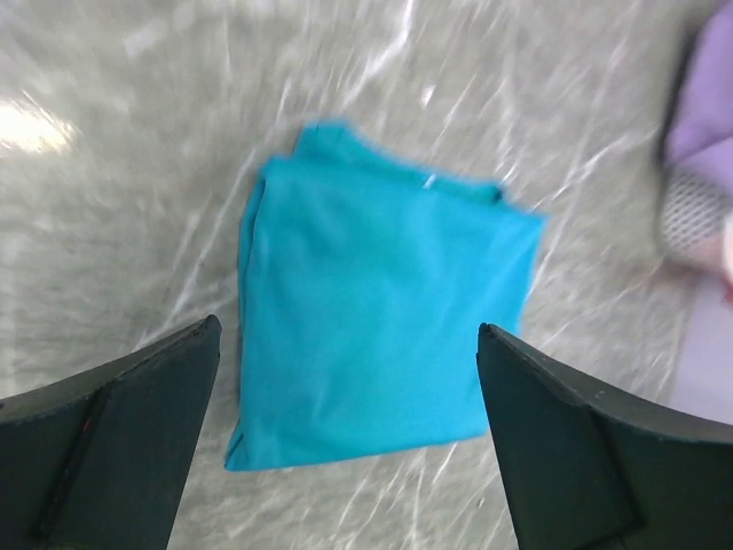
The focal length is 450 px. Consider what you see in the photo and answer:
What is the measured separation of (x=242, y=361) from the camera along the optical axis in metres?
0.260

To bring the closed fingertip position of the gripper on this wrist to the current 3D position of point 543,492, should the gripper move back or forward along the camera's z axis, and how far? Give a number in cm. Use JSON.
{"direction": "back", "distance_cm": 5.5}

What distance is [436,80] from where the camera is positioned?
33.0cm

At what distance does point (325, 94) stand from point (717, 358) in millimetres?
717

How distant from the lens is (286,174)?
244mm

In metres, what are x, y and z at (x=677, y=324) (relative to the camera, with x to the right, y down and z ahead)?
(0.465, 0.070, 0.659)

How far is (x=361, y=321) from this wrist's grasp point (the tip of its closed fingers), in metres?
0.148

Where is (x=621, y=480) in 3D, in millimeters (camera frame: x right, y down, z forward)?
(38, 30, 65)

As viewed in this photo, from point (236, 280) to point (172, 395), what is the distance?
0.160m

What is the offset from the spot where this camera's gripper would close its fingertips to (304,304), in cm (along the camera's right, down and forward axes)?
(-3.1, -0.2, 12.2)

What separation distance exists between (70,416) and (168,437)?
0.133 feet

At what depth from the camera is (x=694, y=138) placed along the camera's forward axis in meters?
0.490

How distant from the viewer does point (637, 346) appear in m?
0.595

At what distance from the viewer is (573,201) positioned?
454 mm

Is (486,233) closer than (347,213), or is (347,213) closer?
(347,213)

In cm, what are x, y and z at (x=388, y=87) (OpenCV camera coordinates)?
(1.7, -13.1, 30.8)

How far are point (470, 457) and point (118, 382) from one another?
15.55 inches

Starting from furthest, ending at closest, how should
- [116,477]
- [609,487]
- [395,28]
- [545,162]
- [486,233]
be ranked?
[545,162] > [486,233] > [395,28] > [116,477] > [609,487]

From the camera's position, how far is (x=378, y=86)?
30.3cm

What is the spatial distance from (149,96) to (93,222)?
70 millimetres

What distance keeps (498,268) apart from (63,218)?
29.2 centimetres

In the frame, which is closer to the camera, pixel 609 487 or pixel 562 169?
pixel 609 487

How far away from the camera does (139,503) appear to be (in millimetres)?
98

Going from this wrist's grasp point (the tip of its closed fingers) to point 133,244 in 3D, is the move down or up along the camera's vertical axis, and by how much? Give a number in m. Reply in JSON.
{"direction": "up", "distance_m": 0.035}

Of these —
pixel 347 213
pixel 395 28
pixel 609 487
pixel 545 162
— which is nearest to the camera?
pixel 609 487

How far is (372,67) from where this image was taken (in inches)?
11.73

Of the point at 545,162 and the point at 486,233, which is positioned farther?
the point at 545,162
